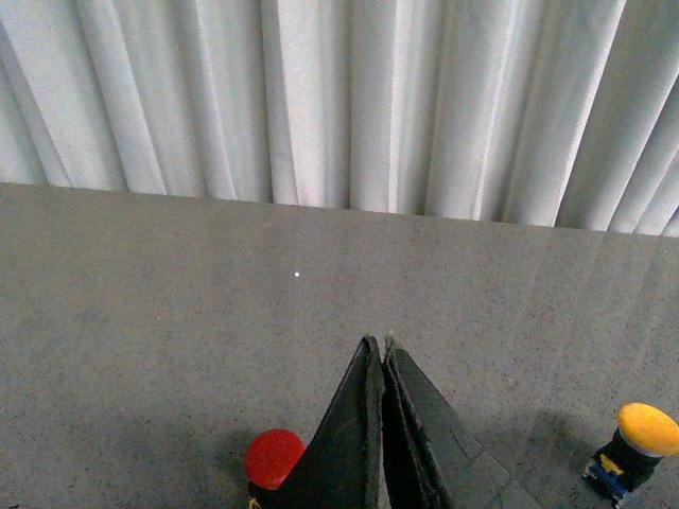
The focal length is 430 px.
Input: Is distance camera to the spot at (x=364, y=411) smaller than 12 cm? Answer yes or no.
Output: Yes
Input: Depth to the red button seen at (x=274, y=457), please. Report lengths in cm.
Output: 23.7 cm
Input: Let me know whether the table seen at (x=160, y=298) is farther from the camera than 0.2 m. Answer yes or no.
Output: Yes
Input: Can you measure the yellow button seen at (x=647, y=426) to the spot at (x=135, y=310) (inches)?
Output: 19.2 in
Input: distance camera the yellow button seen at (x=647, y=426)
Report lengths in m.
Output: 0.277 m
